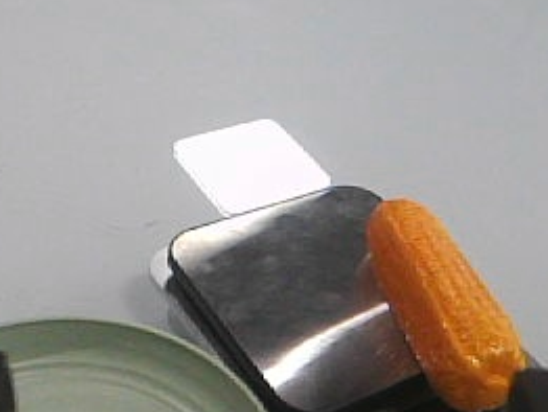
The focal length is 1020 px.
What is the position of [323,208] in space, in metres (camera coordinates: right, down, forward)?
(0.028, 0.001, 0.582)

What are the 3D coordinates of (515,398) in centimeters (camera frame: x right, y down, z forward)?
(2.5, 2.0, 10.5)

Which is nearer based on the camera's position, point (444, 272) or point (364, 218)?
point (444, 272)

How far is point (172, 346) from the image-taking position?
19.53 inches

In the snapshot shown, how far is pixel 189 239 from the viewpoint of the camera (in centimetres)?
54.7

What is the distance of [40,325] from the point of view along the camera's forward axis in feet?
1.634

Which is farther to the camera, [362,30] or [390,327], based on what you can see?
[362,30]

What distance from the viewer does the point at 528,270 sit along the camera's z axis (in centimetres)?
62.2

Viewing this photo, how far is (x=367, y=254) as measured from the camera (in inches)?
21.86

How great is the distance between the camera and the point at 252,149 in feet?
2.272

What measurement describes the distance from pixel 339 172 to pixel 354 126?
0.193ft

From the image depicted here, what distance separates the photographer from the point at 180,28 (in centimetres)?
81.8

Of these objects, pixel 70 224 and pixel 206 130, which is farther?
pixel 206 130

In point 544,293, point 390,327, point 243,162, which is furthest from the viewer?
point 243,162

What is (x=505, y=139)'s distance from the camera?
0.736 m

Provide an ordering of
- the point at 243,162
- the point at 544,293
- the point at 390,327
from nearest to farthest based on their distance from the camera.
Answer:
the point at 390,327
the point at 544,293
the point at 243,162

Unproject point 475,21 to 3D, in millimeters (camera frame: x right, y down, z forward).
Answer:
(173, -158, 879)

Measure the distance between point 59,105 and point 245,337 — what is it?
0.289m

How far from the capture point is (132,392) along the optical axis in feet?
1.624

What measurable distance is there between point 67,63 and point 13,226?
194 millimetres

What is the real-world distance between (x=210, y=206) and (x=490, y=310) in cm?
21.8

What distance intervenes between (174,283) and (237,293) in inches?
1.45

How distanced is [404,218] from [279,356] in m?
0.101
